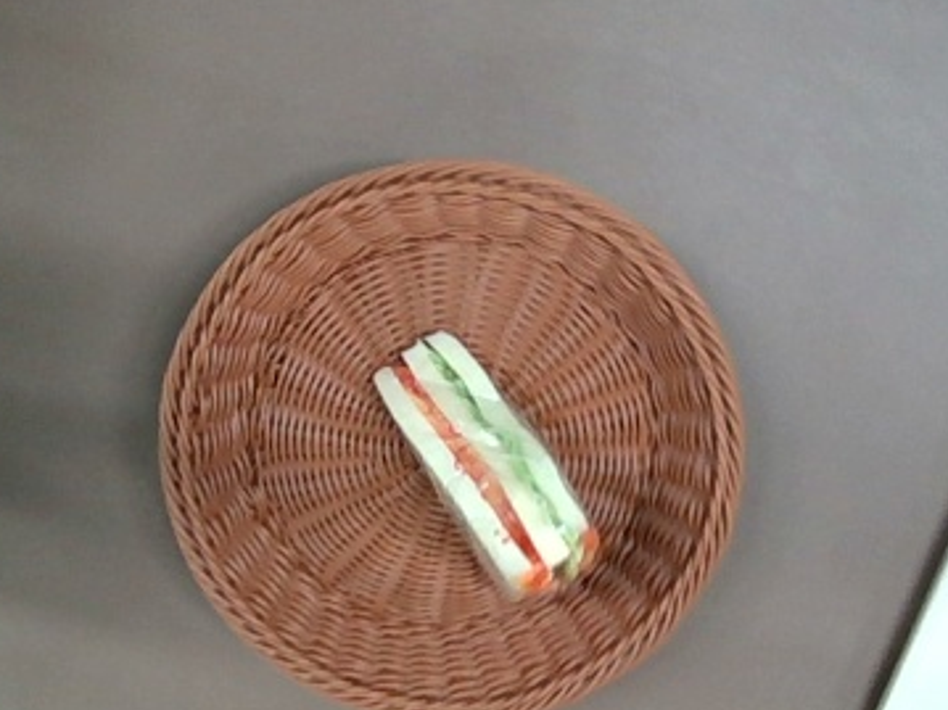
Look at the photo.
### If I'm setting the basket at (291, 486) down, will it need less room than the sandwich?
no

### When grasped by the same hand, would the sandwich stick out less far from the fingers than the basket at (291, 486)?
yes

